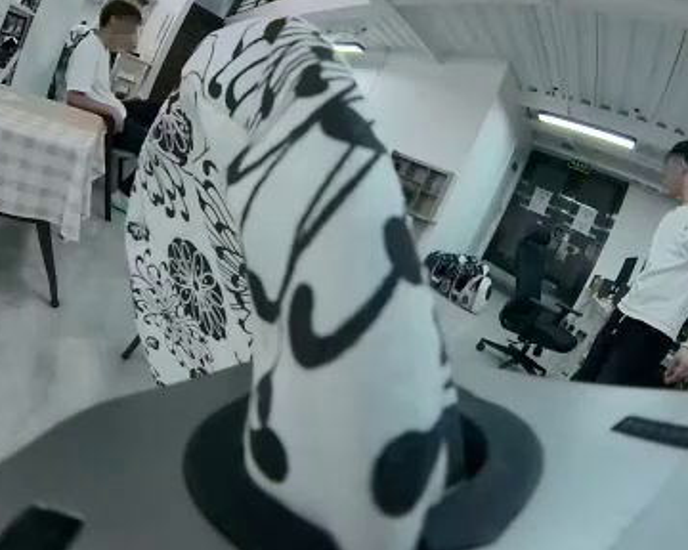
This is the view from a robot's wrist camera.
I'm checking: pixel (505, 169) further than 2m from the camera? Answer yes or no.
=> yes
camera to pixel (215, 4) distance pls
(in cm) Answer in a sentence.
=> The range from the camera to pixel (215, 4) is 470.9cm.
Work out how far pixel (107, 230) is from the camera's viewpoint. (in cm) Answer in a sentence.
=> In this image, the depth of pixel (107, 230) is roughly 138.9cm.
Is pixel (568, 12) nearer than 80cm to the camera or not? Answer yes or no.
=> no
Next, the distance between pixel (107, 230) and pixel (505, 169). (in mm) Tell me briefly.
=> Straight-line distance, pixel (107, 230) to pixel (505, 169): 4676mm.
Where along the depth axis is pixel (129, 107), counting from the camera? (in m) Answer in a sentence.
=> Along the camera's viewing axis, pixel (129, 107) is 1.383m out.
